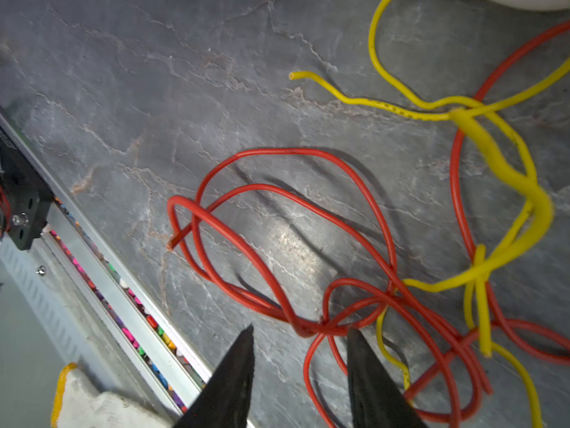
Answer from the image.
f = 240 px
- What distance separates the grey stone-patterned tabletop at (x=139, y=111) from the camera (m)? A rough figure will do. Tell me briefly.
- Depth: 0.19 m.
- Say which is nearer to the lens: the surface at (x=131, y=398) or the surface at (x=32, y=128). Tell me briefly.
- The nearer one is the surface at (x=131, y=398).
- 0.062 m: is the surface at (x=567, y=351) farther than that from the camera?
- Yes
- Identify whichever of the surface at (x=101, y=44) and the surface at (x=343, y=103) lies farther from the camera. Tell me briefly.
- That's the surface at (x=101, y=44).
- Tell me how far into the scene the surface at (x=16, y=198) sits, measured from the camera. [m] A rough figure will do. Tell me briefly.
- It's roughly 0.25 m from the lens.
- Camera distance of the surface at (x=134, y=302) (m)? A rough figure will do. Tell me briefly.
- Its depth is about 0.21 m.
